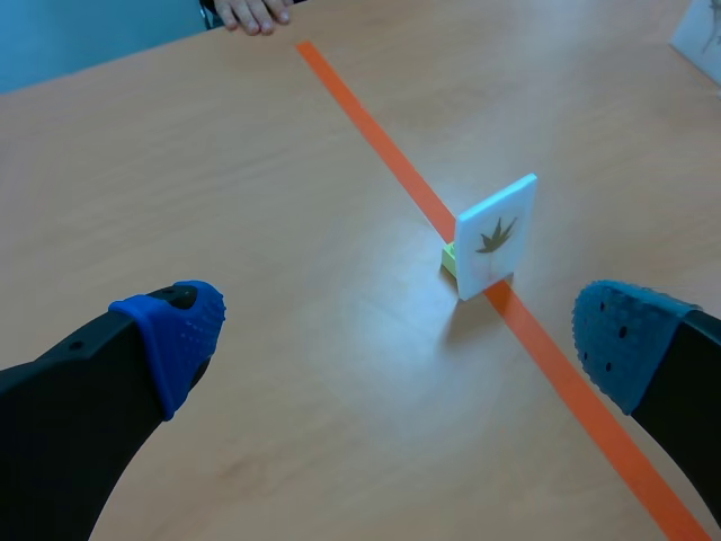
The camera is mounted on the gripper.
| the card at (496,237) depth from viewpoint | 11 inches |
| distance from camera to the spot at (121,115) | 19 inches |
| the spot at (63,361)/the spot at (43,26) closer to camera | the spot at (63,361) |
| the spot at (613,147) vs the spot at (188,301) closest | the spot at (188,301) |
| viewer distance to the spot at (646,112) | 16 inches |
